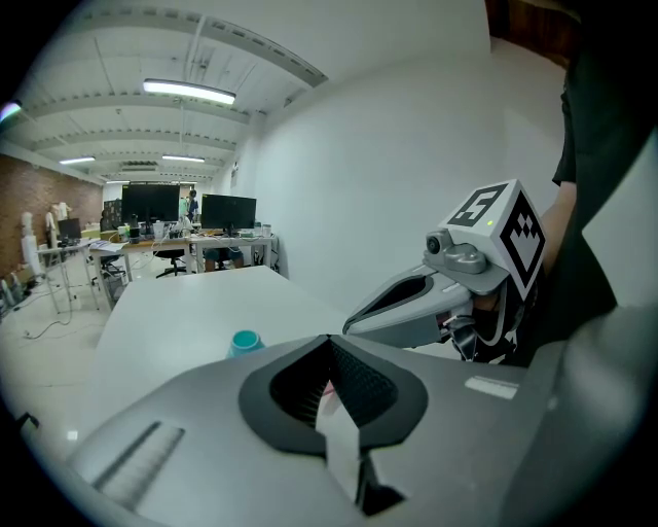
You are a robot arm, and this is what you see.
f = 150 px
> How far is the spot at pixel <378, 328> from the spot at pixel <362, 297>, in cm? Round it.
Close to 111 cm.
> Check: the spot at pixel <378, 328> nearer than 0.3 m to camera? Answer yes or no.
yes
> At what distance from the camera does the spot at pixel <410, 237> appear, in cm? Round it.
About 89 cm.
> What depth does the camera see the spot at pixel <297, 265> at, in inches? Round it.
Around 66 in.
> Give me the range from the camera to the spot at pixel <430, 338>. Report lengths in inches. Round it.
Its depth is about 4 in.
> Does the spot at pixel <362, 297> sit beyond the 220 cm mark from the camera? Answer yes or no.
no
